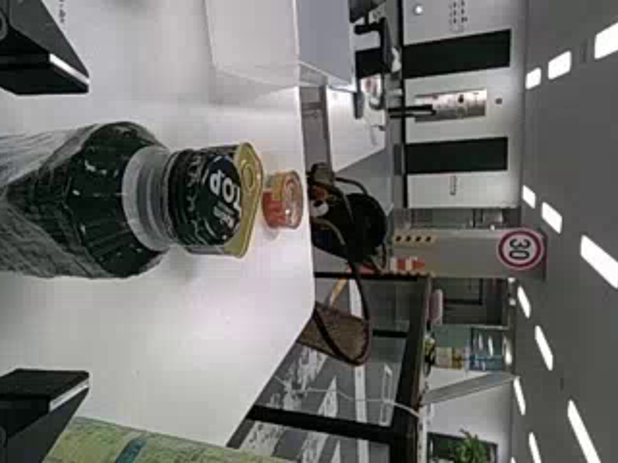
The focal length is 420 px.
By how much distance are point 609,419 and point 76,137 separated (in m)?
5.73

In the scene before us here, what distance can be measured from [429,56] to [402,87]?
62.3 cm

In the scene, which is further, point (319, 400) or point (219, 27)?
point (319, 400)

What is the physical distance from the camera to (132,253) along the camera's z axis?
0.509 ft

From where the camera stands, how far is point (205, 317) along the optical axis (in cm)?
38.6

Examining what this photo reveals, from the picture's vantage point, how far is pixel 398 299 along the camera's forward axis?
696.9 centimetres

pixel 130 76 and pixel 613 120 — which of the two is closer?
pixel 130 76

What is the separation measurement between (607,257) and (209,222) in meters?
5.33

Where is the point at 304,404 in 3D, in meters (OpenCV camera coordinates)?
(-0.043, 1.322, 3.204)

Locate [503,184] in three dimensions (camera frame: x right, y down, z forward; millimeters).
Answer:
(3203, -786, 7132)

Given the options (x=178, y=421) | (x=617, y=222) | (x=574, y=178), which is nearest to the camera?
(x=178, y=421)

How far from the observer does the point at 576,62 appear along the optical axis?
5142mm

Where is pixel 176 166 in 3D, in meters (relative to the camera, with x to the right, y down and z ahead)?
(-0.047, -0.023, 0.146)

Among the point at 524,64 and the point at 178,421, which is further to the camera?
the point at 524,64

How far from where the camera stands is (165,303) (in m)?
0.33

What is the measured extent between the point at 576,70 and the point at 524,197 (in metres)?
2.41

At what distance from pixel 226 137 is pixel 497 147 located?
7.41m

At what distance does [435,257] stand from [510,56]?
11.686 ft

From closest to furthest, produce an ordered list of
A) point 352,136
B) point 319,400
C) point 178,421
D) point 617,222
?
point 178,421 → point 352,136 → point 319,400 → point 617,222

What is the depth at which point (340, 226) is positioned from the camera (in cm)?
187.6

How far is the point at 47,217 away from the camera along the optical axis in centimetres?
14.1

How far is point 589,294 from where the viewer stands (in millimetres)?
4939

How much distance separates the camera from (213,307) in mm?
399
